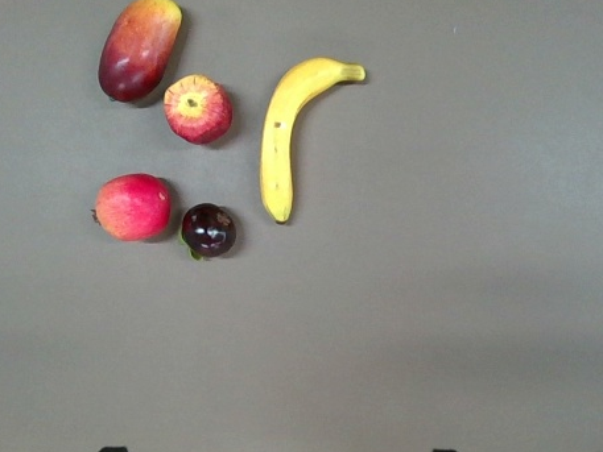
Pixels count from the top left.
Input: Would shoving the apple rightward bring it closer to the middle of the picture?
Output: Yes
Input: Hooking the apple and towing it leftward across the picture would take it which way, away from the centre or toward the centre?
Output: Away from the centre
